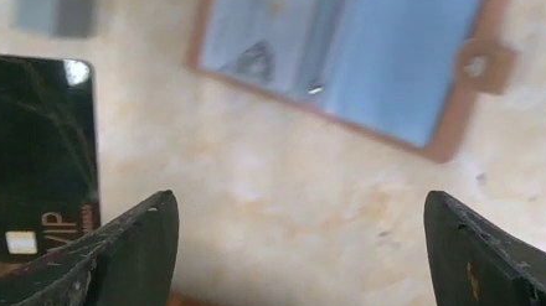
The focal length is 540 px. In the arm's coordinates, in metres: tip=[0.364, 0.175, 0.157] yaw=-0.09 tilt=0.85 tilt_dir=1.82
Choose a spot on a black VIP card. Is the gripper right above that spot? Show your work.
Black VIP card: pixel (10, 103)
Going straight down, the gripper lands at: (397, 146)
Error right in the picture ≈ -0.085 m
Error up in the picture ≈ 0.026 m
Picture right, in the arm's axes = (cos(yaw), sin(yaw)) = (cos(-0.09), sin(-0.09)) = (0.996, -0.090)
Picture up, in the arm's axes = (-sin(yaw), cos(yaw)) = (0.090, 0.996)
Move = error right × picture right + error up × picture up = -0.085 × (0.996, -0.090) + 0.026 × (0.090, 0.996) = (-0.082, 0.034) m
Target = tip + move = (0.364, 0.175) + (-0.082, 0.034) = (0.282, 0.209) m
Length of the move = √((-0.082)² + 0.034²) = 0.089 m
Lined up (within 0.02 m)? 0.089 ≥ 0.02, so no
